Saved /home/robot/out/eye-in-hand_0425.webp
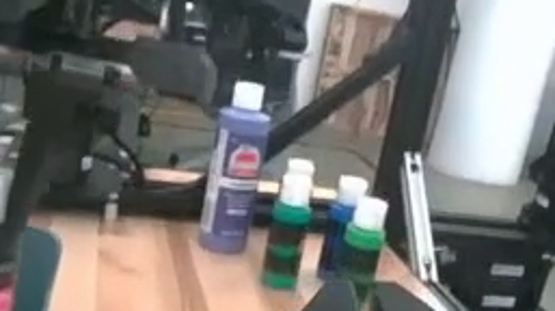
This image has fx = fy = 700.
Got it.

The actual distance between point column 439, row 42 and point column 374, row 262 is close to 289 mm.
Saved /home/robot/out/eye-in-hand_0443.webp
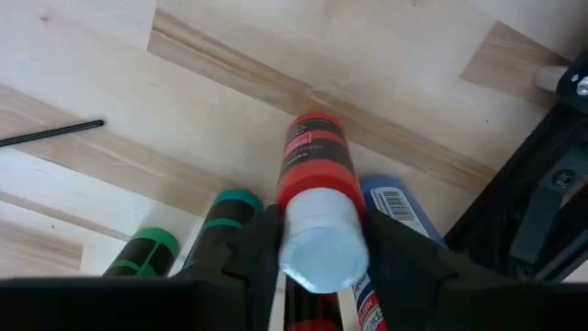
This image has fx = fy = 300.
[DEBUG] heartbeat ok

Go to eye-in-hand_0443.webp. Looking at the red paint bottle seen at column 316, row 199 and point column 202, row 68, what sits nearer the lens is the red paint bottle seen at column 316, row 199.
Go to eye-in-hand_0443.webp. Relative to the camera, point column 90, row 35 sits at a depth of 151 mm.
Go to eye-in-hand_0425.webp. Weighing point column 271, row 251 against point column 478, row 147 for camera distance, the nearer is point column 271, row 251.
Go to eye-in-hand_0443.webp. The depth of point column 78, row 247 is 213 mm.
